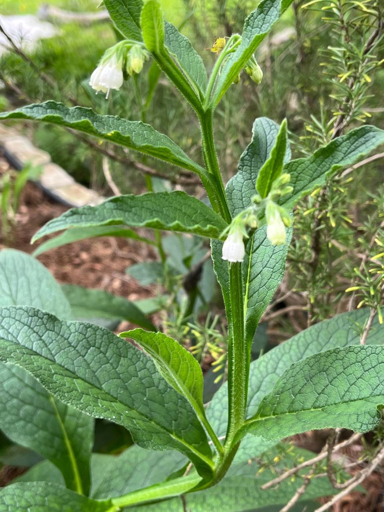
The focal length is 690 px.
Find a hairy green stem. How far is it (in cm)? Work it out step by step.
Location: (235, 298)
Opposite edges: (210, 109), (233, 455)
Size in pixels = √((233 - 210)² + (455 - 109)²) = 347 px
Physical size ≈ 25.0 cm
Distance = focal length · physical size / size in pixels = 690 · 25.0 / 347 = 49.7 cm
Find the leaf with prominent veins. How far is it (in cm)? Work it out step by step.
Location: (144, 214)
Opposite edges: (33, 237), (219, 215)
Size in pixels = √((219 - 33)² + (237 - 215)²) = 187 px
Physical size ≈ 11.4 cm
Distance = focal length · physical size / size in pixels = 690 · 11.4 / 187 = 42.1 cm
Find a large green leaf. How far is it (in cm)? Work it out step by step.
Location: (257, 244)
Opposite edges: (249, 349), (257, 119)
Size in pixels = √((257 - 249)² + (349 - 119)²) = 230 px
Physical size ≈ 17.8 cm
Distance = focal length · physical size / size in pixels = 690 · 17.8 / 230 = 53.4 cm
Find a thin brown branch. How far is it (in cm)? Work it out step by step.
Location: (310, 462)
Opposite edges: (262, 488), (361, 434)
Size in pixels = √((361 - 262)² + (488 - 434)²) = 113 px
Physical size ≈ 9.4 cm
Distance = focal length · physical size / size in pixels = 690 · 9.4 / 113 = 57.4 cm
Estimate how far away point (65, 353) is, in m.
0.545
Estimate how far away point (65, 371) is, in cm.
53.7
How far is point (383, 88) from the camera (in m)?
0.845
